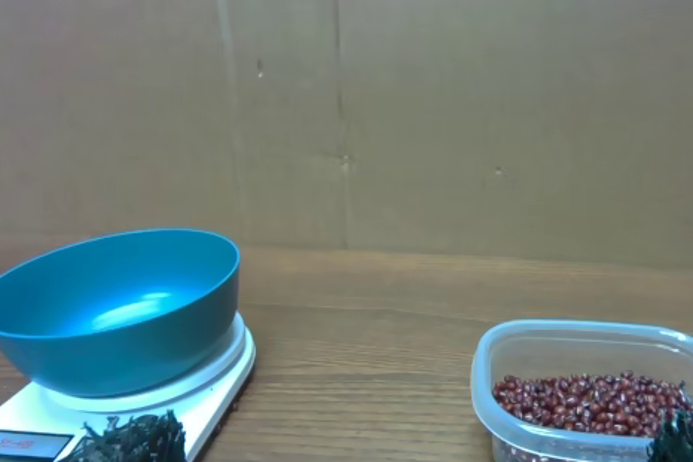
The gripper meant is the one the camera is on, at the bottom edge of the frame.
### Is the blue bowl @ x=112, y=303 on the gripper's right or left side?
Left, no doubt.

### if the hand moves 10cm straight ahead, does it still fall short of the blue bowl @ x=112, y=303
Yes

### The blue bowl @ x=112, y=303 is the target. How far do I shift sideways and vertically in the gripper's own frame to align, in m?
The sideways and vertical offset from the gripper's axis to the blue bowl @ x=112, y=303 is 0.264m left and 0.128m down.

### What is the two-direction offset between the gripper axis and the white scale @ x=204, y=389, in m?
It's 0.158m left and 0.157m down in the gripper's frame.

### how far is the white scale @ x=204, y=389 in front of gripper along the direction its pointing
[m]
The white scale @ x=204, y=389: 0.208m.

